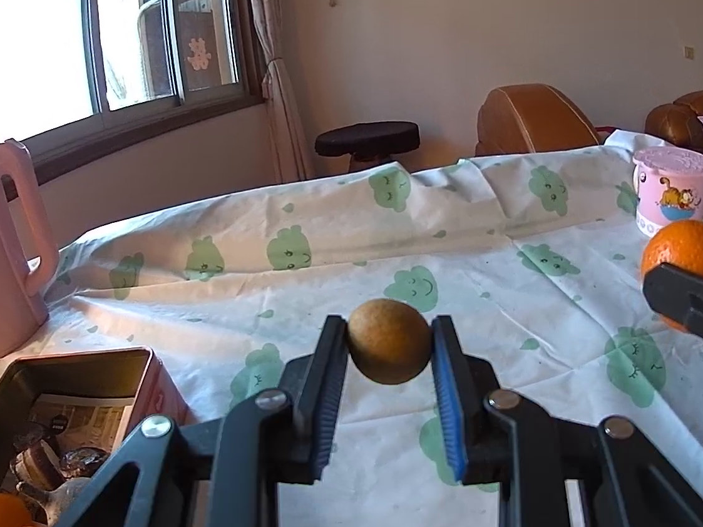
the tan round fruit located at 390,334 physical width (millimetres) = 23
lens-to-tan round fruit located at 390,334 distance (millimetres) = 105
